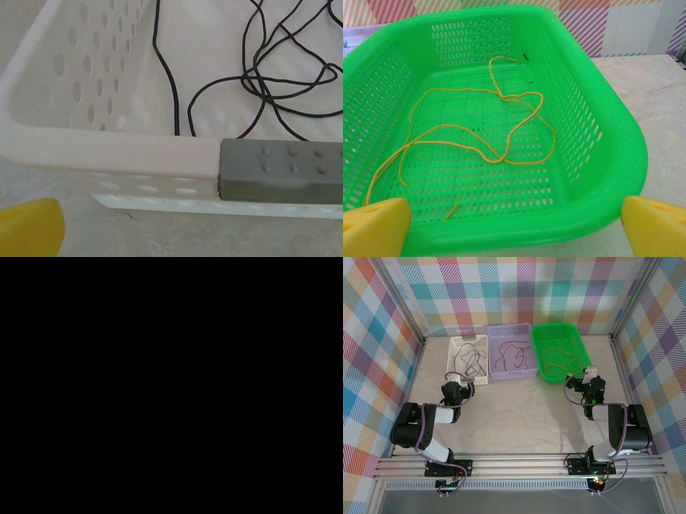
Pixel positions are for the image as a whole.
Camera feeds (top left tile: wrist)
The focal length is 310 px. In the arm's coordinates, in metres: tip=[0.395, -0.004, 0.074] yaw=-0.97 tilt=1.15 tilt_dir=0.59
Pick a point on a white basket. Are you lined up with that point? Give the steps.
White basket: pixel (85, 145)
Going straight down, the gripper lands at: (216, 215)
Error right in the picture ≈ -0.033 m
Error up in the picture ≈ 0.007 m
Picture right, in the arm's axes = (cos(yaw), sin(yaw)) = (cos(-0.97), sin(-0.97)) = (0.565, -0.825)
Picture up, in the arm's axes = (-sin(yaw), cos(yaw)) = (0.825, 0.565)
Move = error right · picture right + error up · picture up = -0.033 · (0.565, -0.825) + 0.007 · (0.825, 0.565) = (-0.013, 0.031) m
Goal = tip + move = (0.395, -0.004) + (-0.013, 0.031) = (0.382, 0.027) m
Distance to move = √((-0.013)² + 0.031²) = 0.034 m
Lined up (within 0.02 m)? 0.034 ≥ 0.02, so no
